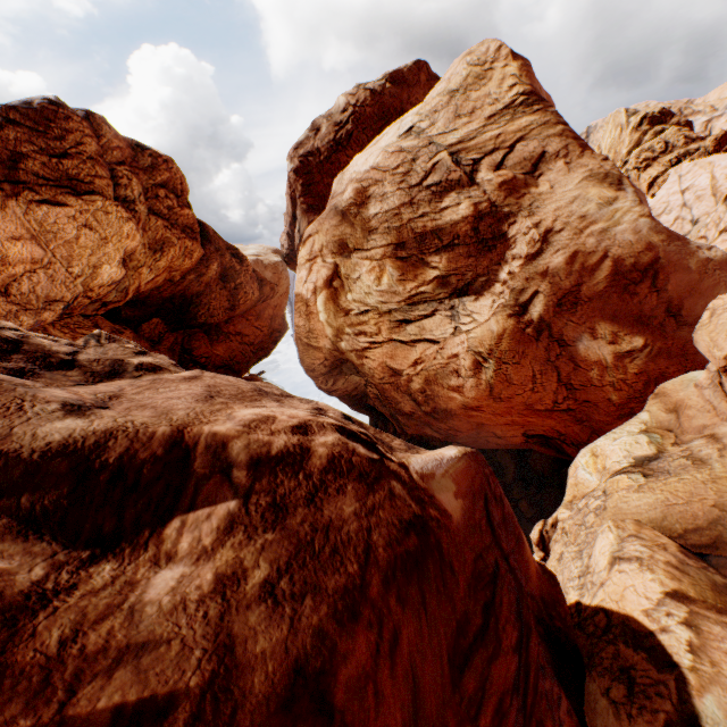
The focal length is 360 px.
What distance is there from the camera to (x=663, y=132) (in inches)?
2287

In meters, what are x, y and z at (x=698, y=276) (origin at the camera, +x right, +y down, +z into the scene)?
(16.21, -4.21, 17.61)

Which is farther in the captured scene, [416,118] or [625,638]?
[416,118]

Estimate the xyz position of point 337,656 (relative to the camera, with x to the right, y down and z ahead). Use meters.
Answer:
(-0.25, 2.84, 3.54)

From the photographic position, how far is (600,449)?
1521 cm

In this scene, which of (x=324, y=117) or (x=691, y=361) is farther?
(x=324, y=117)

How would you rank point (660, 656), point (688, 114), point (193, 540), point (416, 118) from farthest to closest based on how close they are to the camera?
point (688, 114) > point (416, 118) > point (660, 656) > point (193, 540)

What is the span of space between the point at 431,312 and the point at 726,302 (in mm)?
13313

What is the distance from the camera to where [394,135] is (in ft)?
92.9

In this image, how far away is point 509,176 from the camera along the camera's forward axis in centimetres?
2223

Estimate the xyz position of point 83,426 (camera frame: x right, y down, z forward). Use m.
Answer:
(-3.46, 0.78, 4.49)

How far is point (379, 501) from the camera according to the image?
4.97 m

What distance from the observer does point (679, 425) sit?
1290 cm

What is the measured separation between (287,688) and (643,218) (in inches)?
926

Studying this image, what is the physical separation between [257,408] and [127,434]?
5.95 ft

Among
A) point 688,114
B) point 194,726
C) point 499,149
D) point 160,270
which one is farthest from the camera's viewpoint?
point 688,114

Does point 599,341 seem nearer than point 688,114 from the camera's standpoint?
Yes

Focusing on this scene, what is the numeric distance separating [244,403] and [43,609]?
329cm

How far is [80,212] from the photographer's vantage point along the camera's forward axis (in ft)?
74.4

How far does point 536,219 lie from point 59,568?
2367 centimetres

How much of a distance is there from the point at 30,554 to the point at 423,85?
5644 centimetres

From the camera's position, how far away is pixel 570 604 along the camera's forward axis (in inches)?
421

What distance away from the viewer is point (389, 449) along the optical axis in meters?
6.17
